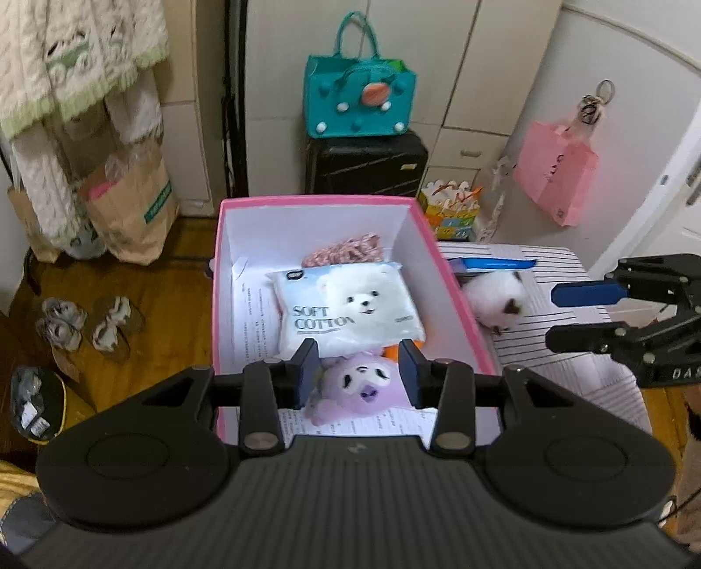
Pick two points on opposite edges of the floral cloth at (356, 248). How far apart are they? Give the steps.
True size ≈ 7.8 cm
Opposite edges: (313, 252), (382, 246)
Size in pixels = sqrt((382 - 313)^2 + (252 - 246)^2) = 69 px
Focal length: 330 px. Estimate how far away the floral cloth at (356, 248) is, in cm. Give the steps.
Distance = focal length * true size / size in pixels = 330 * 7.8 / 69 = 37.3 cm
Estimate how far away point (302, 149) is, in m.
1.076
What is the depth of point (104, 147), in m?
0.859
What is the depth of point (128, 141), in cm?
83.8
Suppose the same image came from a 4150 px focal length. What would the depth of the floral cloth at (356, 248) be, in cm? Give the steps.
Distance = focal length * true size / size in pixels = 4150 * 7.8 / 69 = 469.1 cm
